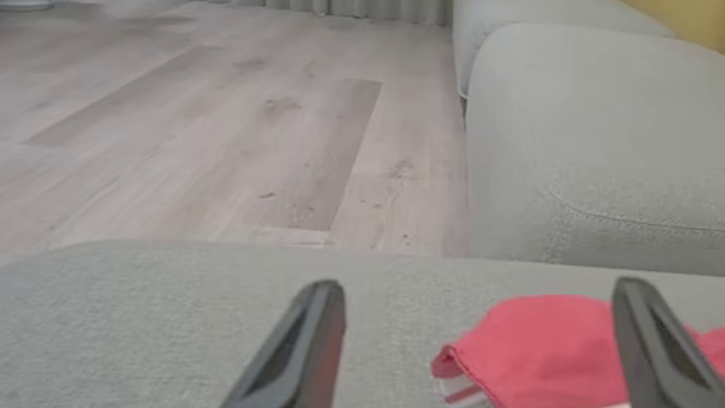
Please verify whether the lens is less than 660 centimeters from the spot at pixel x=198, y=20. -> Yes
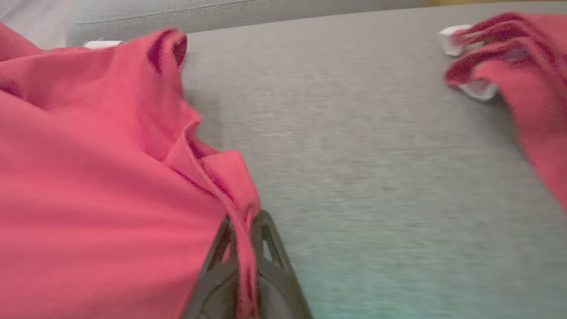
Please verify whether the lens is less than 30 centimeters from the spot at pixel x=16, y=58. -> Yes
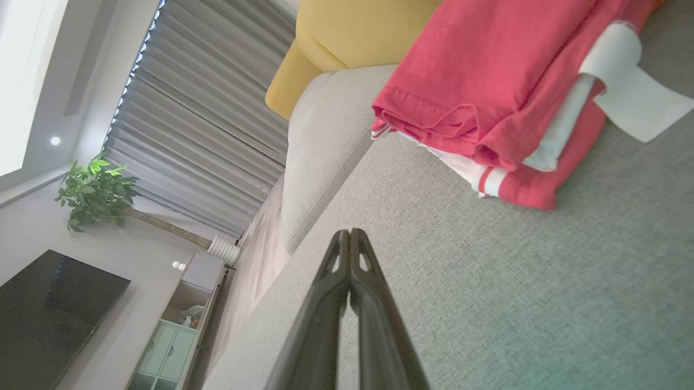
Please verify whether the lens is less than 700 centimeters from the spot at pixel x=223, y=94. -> Yes
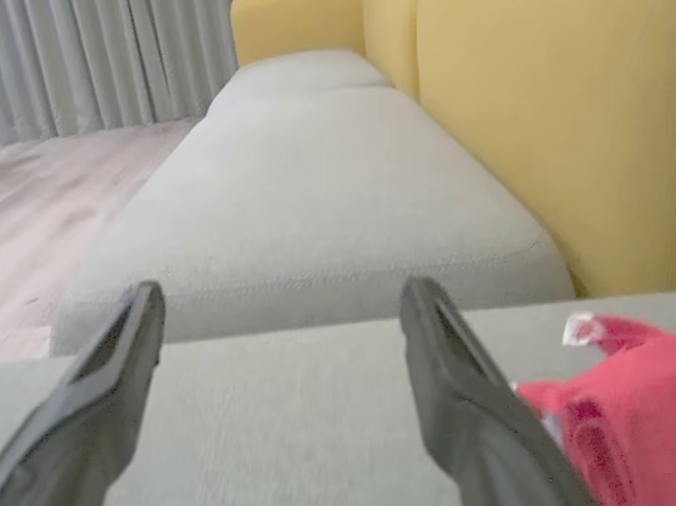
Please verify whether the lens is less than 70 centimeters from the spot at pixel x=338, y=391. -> Yes
